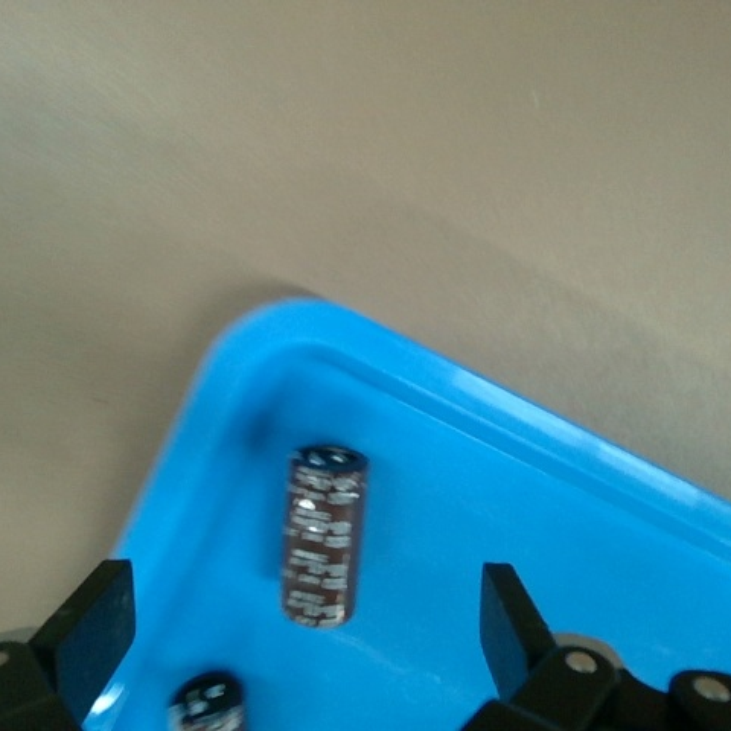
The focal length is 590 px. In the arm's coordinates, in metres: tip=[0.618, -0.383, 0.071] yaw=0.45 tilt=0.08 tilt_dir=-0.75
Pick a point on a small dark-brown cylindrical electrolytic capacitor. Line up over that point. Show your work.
Small dark-brown cylindrical electrolytic capacitor: at (328, 475)
Spot straight below the gripper: (311, 530)
Error right in the image ≈ 0.006 m
Error up in the image ≈ 0.020 m
Image right, in the arm's axes = (cos(yaw), sin(yaw)) = (cos(0.45), sin(0.45)) = (0.900, 0.435)
Image up, in the arm's axes = (-sin(yaw), cos(yaw)) = (-0.435, 0.900)
Move = error right · image right + error up · image up = 0.006 · (0.900, 0.435) + 0.020 · (-0.435, 0.900) = (-0.003, 0.021) m
New position = tip + move = (0.618, -0.383) + (-0.003, 0.021) = (0.615, -0.362) m
Length of the move = √((-0.003)² + 0.021²) = 0.021 m
Lined up to begin with (within 0.02 m)? 0.021 ≥ 0.02, so no
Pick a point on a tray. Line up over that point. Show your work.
Tray: at (632, 559)
Spot straight below the gripper: (311, 530)
Error right in the image ≈ 0.129 m
Error up in the image ≈ -0.028 m
Image right, in the arm's axes = (cos(yaw), sin(yaw)) = (cos(0.45), sin(0.45)) = (0.900, 0.435)
Image up, in the arm's axes = (-sin(yaw), cos(yaw)) = (-0.435, 0.900)
Move = error right · image right + error up · image up = 0.129 · (0.900, 0.435) + (-0.028) · (-0.435, 0.900) = (0.128, 0.031) m
New position = tip + move = (0.618, -0.383) + (0.128, 0.031) = (0.746, -0.352) m
Length of the move = √(0.128² + 0.031²) = 0.132 m
Lined up to begin with (within 0.02 m)? 0.132 ≥ 0.02, so no
